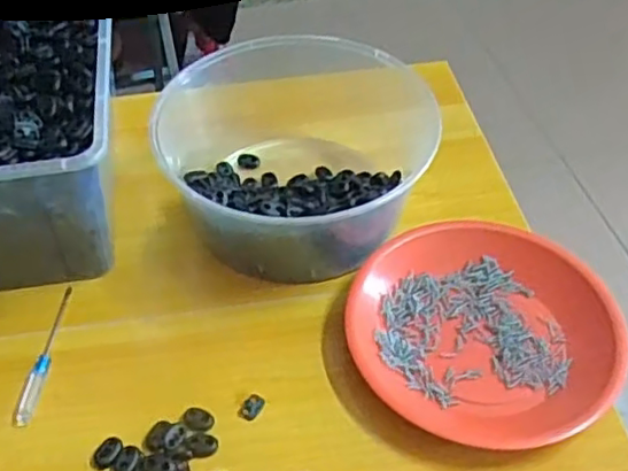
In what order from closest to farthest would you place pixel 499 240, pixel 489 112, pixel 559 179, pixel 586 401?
pixel 586 401
pixel 499 240
pixel 559 179
pixel 489 112

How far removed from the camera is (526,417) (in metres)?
0.500

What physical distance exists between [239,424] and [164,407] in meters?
0.057

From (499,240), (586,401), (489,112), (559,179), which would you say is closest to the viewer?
(586,401)

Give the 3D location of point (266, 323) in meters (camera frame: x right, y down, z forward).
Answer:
(-0.037, 0.069, 0.577)

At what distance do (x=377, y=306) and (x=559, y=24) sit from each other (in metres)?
1.538

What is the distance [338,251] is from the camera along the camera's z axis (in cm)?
56.9

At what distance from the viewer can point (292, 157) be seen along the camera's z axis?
699 mm

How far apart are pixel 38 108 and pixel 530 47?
5.035ft

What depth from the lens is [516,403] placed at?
0.514 meters

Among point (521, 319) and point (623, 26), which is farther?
point (623, 26)

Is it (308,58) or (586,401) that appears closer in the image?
(586,401)

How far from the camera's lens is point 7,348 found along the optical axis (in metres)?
0.559

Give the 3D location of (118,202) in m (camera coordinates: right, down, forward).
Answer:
(-0.183, -0.031, 0.682)

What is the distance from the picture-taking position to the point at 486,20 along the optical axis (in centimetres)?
180.0

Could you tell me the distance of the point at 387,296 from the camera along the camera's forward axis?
574 millimetres

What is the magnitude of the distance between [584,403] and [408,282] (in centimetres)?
15.9

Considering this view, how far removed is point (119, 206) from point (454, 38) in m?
1.337

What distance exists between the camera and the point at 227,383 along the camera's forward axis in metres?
0.537

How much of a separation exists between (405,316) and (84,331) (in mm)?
251

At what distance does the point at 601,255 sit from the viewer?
1307 millimetres

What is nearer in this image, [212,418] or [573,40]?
[212,418]

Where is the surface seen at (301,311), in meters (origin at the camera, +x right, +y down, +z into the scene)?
(-0.010, 0.061, 0.580)
